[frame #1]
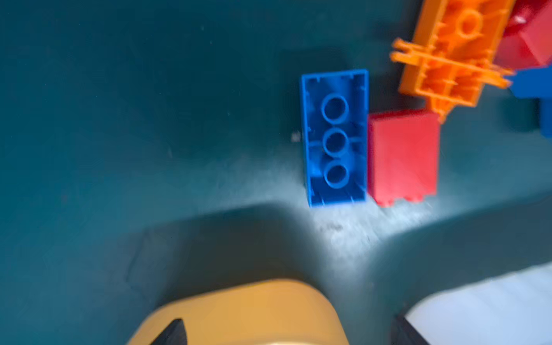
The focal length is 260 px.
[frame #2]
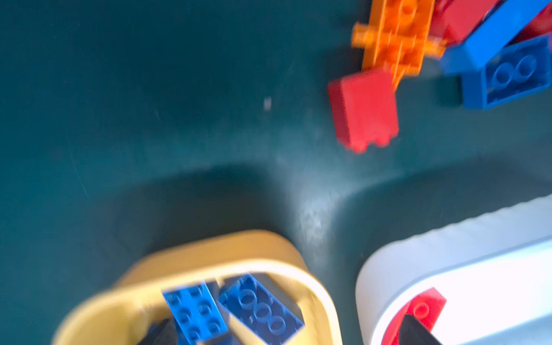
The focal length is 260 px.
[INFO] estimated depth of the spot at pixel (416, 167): 20.2 centimeters
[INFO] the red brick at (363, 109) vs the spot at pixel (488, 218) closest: the red brick at (363, 109)
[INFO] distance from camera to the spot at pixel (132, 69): 17.4 centimeters
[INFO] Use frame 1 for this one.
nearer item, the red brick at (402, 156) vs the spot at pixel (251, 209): the red brick at (402, 156)
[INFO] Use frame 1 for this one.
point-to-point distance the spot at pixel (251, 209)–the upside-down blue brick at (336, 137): 6.8 centimeters
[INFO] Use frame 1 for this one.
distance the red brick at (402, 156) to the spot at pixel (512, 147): 8.6 centimeters
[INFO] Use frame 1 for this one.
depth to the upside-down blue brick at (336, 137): 13.7 centimeters
